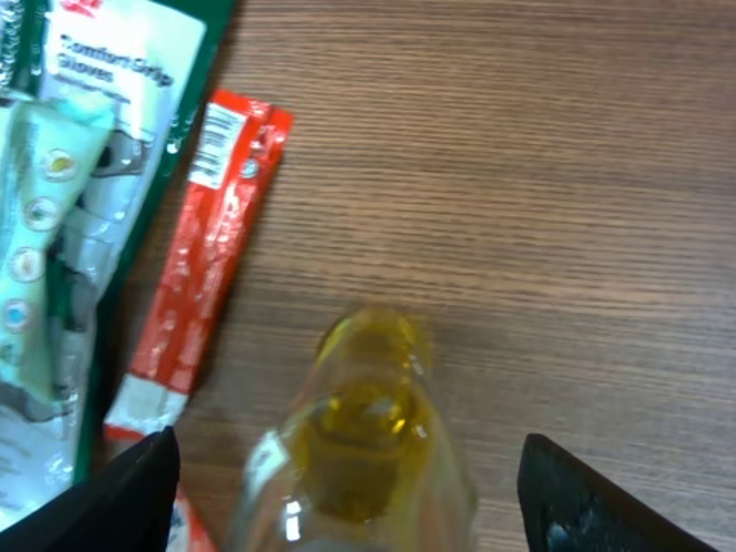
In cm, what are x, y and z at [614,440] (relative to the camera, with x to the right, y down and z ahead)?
(10.1, 6.8, 20.8)

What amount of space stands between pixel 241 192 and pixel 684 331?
0.611ft

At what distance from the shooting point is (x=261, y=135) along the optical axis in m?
0.198

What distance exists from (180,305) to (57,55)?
0.361 feet

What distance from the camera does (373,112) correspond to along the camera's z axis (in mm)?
201

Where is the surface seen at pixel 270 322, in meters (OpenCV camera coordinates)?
(-0.041, 0.020, 0.210)

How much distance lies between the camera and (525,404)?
208mm

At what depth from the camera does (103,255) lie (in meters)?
0.193

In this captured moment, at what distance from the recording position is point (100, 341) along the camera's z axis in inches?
7.85

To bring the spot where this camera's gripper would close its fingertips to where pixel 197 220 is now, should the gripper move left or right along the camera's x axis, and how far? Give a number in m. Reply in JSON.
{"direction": "left", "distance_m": 0.064}

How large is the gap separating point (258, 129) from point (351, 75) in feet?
0.143

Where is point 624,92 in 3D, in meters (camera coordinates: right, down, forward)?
(0.100, -0.072, 0.197)

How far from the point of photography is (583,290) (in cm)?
20.4

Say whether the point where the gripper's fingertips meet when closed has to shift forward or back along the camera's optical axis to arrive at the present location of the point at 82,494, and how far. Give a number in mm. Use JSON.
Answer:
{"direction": "back", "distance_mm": 29}

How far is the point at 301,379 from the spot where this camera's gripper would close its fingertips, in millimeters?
120

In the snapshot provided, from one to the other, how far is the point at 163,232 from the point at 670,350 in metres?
0.215

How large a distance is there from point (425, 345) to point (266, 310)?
0.069 m

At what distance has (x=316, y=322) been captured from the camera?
0.686ft

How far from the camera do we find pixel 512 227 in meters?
0.203

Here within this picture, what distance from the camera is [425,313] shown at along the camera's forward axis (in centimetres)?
20.7

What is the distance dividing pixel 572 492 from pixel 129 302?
0.633ft

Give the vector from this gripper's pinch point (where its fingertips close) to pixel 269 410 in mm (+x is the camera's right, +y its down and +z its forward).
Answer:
(-39, 23, 118)
